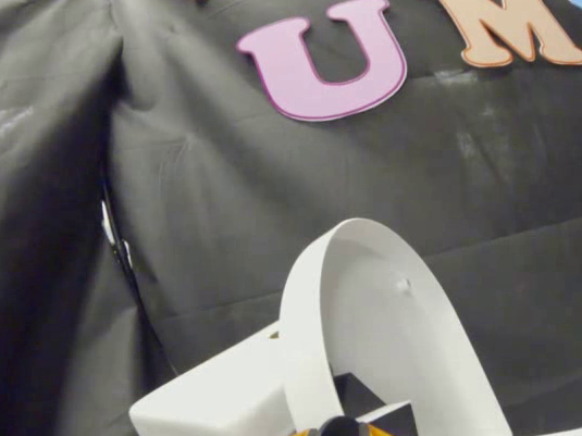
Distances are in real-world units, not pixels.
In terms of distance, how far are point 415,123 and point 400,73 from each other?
0.377 feet

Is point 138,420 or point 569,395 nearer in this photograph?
point 138,420

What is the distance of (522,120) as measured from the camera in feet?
1.769

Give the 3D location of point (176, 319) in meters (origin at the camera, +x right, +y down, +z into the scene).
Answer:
(-0.206, 0.192, 0.581)

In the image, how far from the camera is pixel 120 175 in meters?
0.633

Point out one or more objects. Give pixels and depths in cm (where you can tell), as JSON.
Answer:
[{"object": "white tank", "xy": [208, 411], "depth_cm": 15.5}, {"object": "white toilet lid", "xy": [382, 324]}]

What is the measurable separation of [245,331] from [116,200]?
370 mm

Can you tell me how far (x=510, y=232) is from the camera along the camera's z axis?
1.805 feet

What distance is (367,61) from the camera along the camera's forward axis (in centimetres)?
59.2

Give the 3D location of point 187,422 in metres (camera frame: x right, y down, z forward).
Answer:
(-0.060, 0.117, 0.152)

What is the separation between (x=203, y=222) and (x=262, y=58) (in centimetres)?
37.5

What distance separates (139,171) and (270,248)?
1.002ft

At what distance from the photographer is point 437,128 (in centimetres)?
57.2

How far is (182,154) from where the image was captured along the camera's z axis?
64.0 centimetres

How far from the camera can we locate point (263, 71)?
0.629 m

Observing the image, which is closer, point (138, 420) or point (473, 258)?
point (138, 420)

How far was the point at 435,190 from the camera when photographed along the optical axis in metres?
0.575
